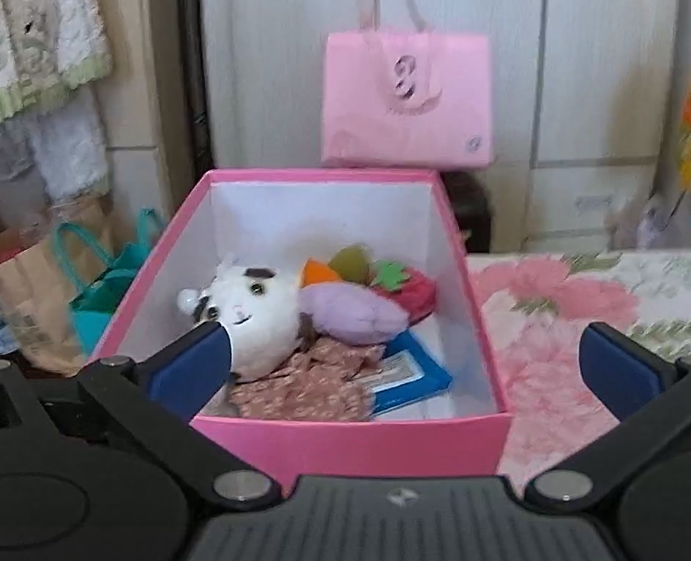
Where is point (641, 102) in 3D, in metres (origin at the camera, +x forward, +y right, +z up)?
(1.090, 0.688, 0.401)

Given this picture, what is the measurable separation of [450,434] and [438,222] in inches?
9.49

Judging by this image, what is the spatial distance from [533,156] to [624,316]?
79.1 centimetres

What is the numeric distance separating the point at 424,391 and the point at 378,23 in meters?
0.85

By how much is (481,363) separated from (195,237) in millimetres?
261

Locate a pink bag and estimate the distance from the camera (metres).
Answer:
(406, 100), 0.966 metres

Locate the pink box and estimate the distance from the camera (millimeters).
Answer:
[350, 433], 230 millimeters

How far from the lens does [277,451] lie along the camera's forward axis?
0.24 metres

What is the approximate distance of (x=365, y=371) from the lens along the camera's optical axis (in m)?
0.38

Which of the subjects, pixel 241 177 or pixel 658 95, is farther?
pixel 658 95

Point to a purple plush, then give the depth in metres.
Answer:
[353,316], 0.359 metres

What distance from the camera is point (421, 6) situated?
0.98 m

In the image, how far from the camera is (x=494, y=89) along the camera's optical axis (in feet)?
3.52

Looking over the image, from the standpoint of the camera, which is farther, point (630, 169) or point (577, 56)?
point (630, 169)

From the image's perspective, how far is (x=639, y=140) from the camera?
1.14m

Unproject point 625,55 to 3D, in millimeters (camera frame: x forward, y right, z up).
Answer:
(1030, 624, 489)

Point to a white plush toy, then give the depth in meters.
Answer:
(255, 312), 0.329 meters

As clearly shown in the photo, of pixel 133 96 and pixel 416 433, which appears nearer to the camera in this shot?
pixel 416 433

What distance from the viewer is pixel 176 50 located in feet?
3.96

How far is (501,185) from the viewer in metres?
1.20

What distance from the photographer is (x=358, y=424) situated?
0.23m
